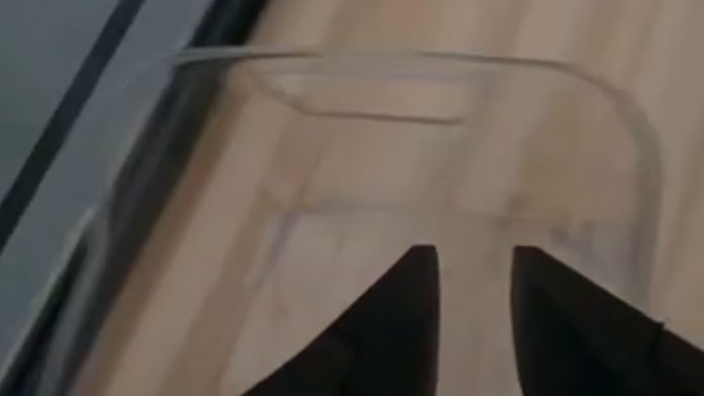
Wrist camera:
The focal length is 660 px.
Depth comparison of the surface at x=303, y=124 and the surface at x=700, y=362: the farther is the surface at x=303, y=124.
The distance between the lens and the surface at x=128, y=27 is 160.2 cm.
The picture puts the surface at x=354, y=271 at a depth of 28.0 cm.
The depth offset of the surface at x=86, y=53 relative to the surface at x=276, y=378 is 153.8 cm.
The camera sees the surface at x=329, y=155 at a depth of 30.3 cm.
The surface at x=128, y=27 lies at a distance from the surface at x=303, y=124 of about 143.2 cm.
